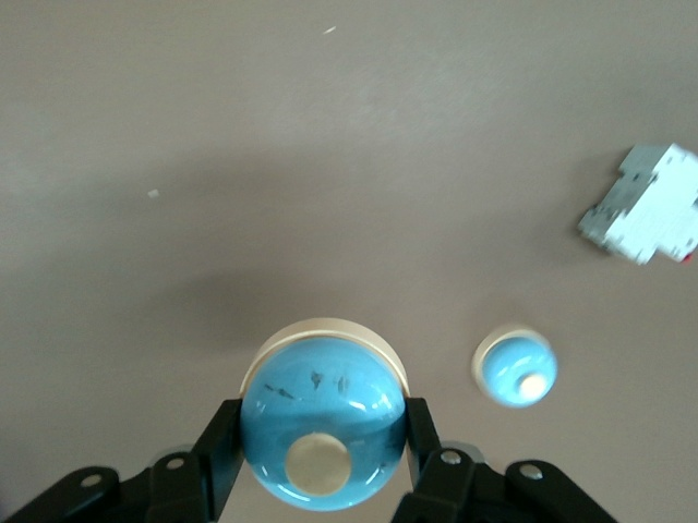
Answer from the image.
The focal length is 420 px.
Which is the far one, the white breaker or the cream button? white breaker
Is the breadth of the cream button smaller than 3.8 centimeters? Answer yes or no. yes
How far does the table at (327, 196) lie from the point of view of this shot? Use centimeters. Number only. 31.2
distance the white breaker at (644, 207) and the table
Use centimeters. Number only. 22.6
